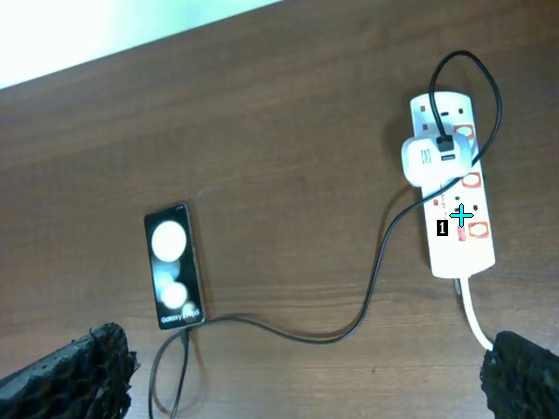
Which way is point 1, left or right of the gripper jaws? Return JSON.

{"value": "right"}

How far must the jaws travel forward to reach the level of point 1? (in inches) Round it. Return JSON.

{"value_in": 12}

